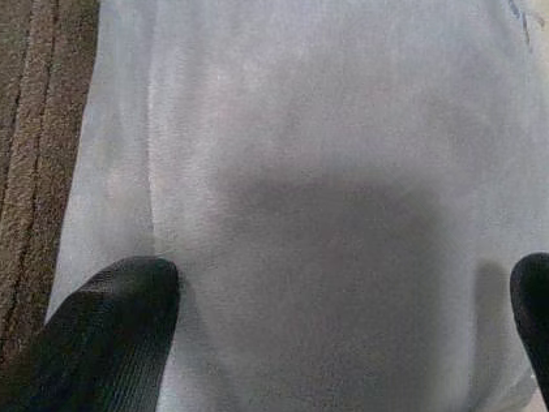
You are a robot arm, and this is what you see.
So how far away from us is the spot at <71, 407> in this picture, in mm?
62 mm
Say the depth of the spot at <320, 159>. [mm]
108 mm
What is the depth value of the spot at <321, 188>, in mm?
107 mm
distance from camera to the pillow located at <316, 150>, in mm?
108 mm
